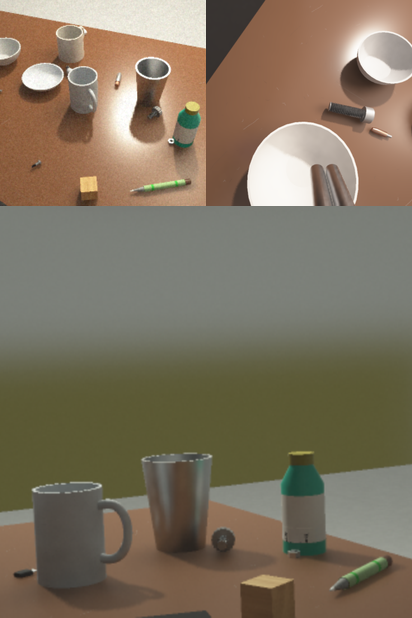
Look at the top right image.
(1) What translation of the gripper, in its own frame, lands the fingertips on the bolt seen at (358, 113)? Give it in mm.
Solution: 90 right, 12 up, 159 forward
